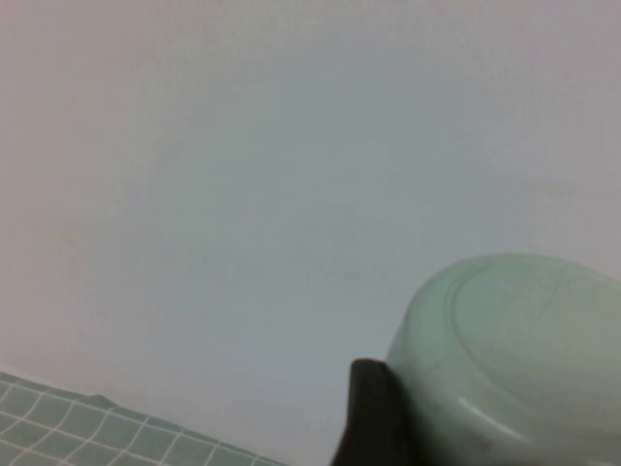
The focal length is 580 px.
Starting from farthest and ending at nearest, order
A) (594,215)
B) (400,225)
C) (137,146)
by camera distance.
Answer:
(137,146), (400,225), (594,215)

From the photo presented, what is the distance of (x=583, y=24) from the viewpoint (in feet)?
1.14

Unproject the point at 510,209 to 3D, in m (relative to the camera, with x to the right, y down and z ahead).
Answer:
(0.143, -0.022, 0.405)

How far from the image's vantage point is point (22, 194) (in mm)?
632

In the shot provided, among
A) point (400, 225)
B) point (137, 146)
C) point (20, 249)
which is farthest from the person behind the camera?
point (20, 249)

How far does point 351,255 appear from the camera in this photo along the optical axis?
474 millimetres

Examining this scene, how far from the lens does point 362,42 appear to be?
1.340 ft

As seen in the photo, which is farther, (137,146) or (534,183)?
(137,146)

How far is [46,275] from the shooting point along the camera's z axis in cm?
66.9

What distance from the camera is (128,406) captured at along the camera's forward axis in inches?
27.17

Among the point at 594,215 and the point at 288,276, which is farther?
the point at 288,276

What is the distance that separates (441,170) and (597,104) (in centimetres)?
10.4

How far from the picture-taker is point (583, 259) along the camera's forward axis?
39.7 centimetres

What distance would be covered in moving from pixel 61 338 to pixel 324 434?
34.4 cm

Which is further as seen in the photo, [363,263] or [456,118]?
[363,263]

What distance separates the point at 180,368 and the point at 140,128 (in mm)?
255

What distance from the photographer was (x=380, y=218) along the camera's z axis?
451 millimetres

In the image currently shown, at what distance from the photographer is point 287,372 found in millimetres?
557

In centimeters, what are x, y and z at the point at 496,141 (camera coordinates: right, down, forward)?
(12.9, -6.6, 39.3)

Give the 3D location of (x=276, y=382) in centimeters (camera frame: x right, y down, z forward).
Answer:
(-2.6, 13.7, 56.8)

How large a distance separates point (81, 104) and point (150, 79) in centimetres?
8.9

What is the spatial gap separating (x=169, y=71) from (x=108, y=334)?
1.031 ft
